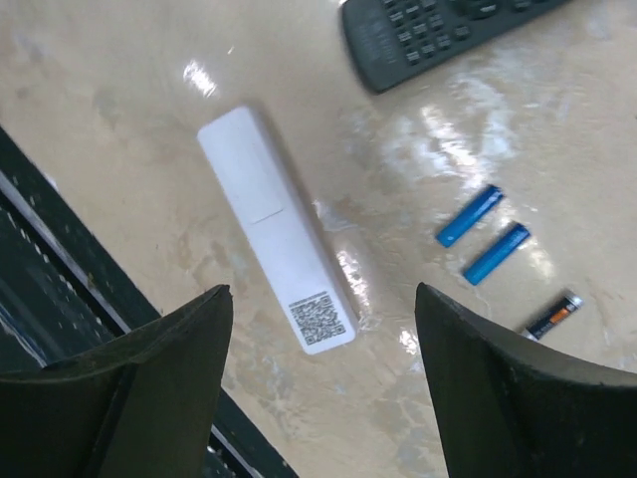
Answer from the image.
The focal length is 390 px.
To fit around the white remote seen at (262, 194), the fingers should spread 4 cm.
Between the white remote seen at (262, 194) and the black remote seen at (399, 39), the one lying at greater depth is the white remote.
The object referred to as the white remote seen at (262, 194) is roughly 15 cm long.
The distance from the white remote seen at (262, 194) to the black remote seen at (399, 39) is 11 cm.
